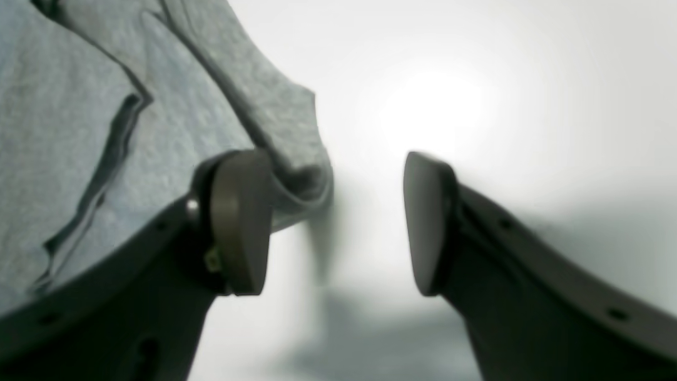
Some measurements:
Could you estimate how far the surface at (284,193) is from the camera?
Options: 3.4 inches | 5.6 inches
5.6 inches
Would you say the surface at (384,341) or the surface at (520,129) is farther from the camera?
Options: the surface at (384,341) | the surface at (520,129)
the surface at (384,341)
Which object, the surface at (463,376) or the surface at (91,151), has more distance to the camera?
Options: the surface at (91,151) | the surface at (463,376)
the surface at (91,151)
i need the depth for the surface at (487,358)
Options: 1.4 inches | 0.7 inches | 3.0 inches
3.0 inches
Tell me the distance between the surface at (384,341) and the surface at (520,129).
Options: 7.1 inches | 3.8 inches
3.8 inches
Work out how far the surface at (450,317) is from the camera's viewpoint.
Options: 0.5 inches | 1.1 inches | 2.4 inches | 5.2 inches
5.2 inches
